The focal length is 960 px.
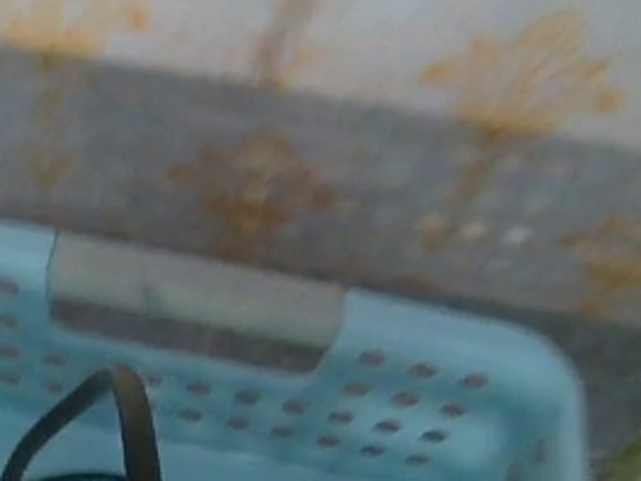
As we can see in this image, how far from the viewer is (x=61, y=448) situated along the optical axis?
0.30 metres

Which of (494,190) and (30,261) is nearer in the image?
(30,261)

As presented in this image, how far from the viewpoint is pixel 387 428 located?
29.3 cm

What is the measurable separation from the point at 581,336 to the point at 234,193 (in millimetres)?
149

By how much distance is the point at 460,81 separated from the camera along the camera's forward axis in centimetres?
30.6

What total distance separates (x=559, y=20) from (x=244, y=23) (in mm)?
88

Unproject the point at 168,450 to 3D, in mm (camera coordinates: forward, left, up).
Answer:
(305, 49, -69)

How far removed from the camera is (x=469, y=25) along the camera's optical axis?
0.29 meters

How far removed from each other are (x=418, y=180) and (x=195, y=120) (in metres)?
0.08

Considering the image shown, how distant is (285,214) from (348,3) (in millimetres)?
91

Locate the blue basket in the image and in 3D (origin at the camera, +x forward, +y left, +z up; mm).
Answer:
(193, 295), at (255, 34, -15)

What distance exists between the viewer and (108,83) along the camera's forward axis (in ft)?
1.01

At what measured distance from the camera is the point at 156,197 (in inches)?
13.63

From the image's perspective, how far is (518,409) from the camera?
0.27 metres

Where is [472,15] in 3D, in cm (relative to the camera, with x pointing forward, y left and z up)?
(28.8, -4.1, 6.2)

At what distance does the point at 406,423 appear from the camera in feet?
0.95

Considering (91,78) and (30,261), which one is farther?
(91,78)

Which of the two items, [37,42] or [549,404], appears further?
[37,42]
